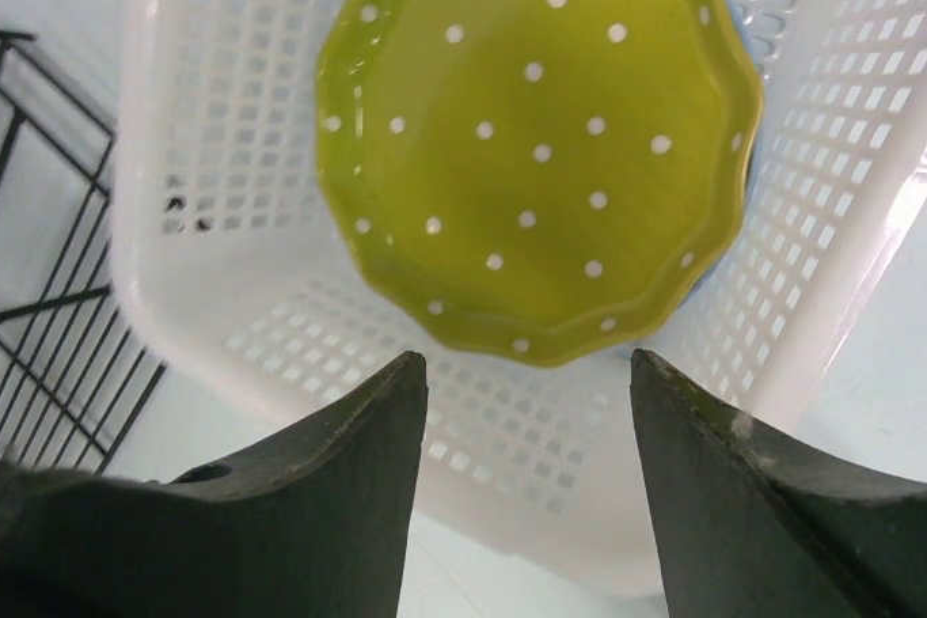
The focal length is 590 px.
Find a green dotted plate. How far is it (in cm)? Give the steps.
Pixel: (539, 91)
Edges: (318, 165), (745, 165)
Apparent size = 745 - 318 = 427 px
Real size: about 19.0 cm
Depth = focal length * real size / apparent size = 590 * 19.0 / 427 = 26.3 cm
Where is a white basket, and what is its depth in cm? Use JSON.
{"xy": [886, 41], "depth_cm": 17.9}
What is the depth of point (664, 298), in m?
0.25
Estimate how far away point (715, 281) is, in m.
0.25
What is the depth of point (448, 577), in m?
0.37
